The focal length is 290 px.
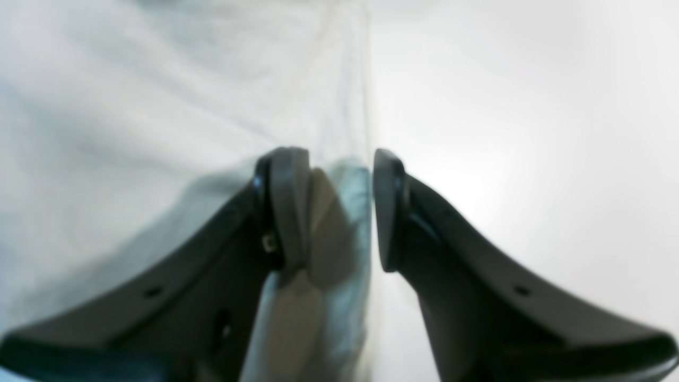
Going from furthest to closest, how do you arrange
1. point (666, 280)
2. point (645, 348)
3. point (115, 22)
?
point (666, 280), point (115, 22), point (645, 348)

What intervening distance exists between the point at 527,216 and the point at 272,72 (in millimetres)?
137

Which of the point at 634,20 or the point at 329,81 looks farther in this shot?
the point at 634,20

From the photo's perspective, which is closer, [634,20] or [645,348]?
[645,348]

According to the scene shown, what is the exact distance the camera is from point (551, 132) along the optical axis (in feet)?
0.509

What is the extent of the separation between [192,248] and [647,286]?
22.3 centimetres

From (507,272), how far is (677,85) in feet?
0.858

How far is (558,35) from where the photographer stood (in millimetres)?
172

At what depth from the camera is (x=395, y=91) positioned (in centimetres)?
13.3

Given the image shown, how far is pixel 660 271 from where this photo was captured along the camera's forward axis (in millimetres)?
159

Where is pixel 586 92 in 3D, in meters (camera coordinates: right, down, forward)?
(0.144, -0.058, 0.169)

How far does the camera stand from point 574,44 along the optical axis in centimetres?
17.4

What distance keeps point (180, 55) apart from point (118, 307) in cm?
10.3

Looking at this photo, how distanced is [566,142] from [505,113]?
0.041 meters

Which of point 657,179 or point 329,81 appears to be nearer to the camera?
point 329,81

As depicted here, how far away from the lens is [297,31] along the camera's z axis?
0.129m

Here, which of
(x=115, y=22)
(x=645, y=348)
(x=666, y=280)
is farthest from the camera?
(x=666, y=280)

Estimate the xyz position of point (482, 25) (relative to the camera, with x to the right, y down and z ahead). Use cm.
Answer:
(7.7, -8.9, 15.6)

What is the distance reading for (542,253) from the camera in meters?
0.140

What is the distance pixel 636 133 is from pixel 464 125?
0.126 meters

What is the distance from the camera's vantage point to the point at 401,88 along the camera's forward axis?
0.135 metres

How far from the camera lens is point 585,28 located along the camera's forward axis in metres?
0.180

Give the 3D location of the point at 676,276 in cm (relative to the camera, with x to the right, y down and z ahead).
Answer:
(19.2, 4.9, 16.2)
